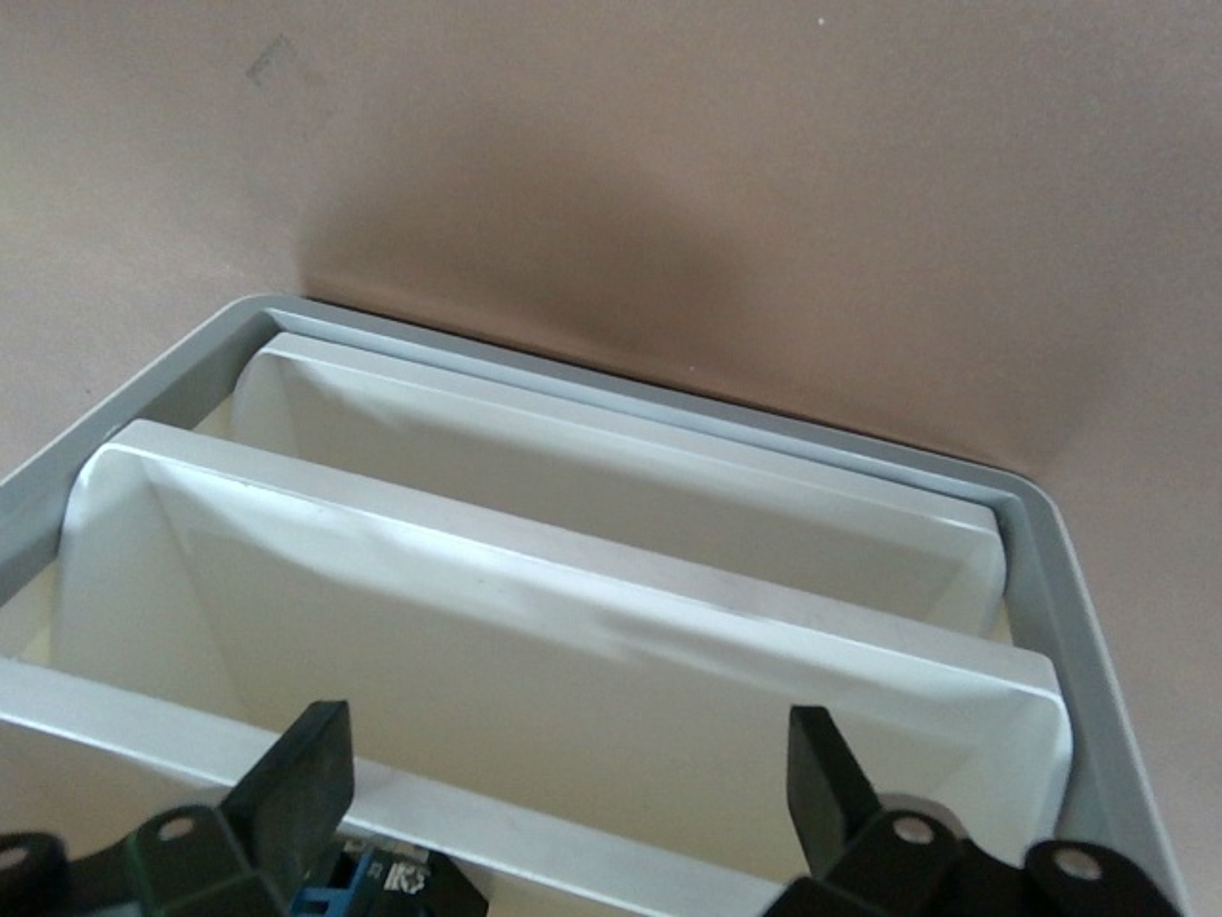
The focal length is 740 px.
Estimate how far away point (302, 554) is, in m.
0.204
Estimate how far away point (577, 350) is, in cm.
25.5
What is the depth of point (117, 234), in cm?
27.3
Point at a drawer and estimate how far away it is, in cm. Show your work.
Position in the image: (571, 629)
Endpoints: (61, 546), (1057, 806)
Size in the image = sqrt((1057 - 61)**2 + (806 - 546)**2) = 1029 px
True size ~ 25.3 cm
Distance = focal length * true size / size in the image = 740 * 25.3 / 1029 = 18.2 cm
